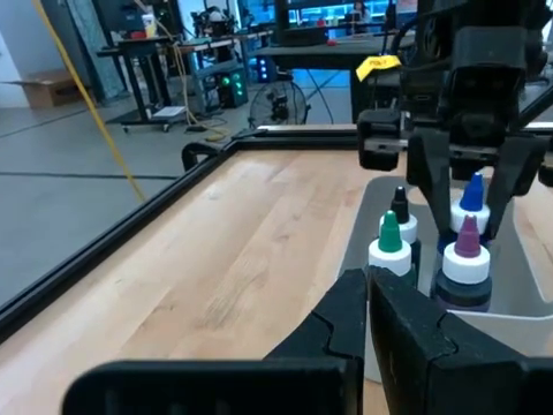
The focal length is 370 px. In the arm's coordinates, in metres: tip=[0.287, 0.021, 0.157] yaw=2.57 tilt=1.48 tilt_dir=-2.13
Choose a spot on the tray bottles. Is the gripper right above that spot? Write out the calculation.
Tray bottles: at (466, 258)
Spot straight below the gripper: below the image
Offset right in the image: about 0.072 m
Offset up in the image: about 0.107 m
Image right, in the arm's axes = (cos(yaw), sin(yaw)) = (cos(2.57), sin(2.57)) = (-0.841, 0.541)
Image up, in the arm's axes = (-sin(yaw), cos(yaw)) = (-0.541, -0.841)
Move = offset right * image right + offset up * image up = 0.072 * (-0.841, 0.541) + 0.107 * (-0.541, -0.841) = (-0.118, -0.051) m
New position = tip + move = (0.287, 0.021) + (-0.118, -0.051) = (0.169, -0.030) m
Distance to move = sqrt((-0.118)^2 + (-0.051)^2) = 0.129 m
Lined up (within 0.02 m)? 0.129 >= 0.02, so no
